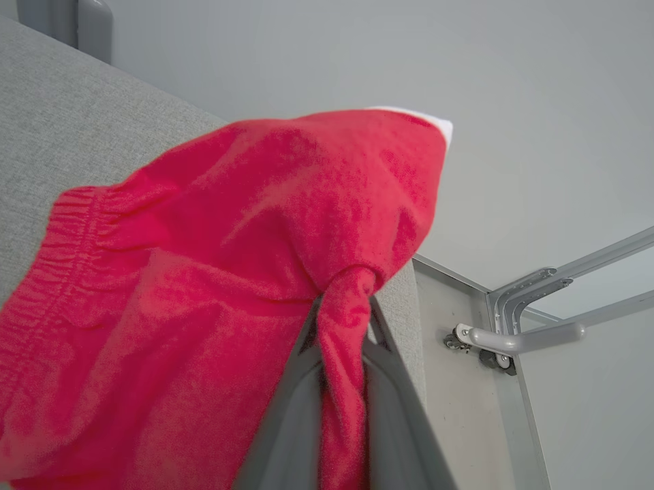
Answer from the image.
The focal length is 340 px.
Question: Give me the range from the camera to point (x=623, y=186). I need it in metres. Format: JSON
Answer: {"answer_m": 0.590}

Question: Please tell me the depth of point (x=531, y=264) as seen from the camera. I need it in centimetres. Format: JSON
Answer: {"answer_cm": 84.9}

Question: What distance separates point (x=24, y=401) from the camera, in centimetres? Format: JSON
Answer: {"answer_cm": 12.5}

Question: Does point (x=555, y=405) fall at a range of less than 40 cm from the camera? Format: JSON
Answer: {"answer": false}

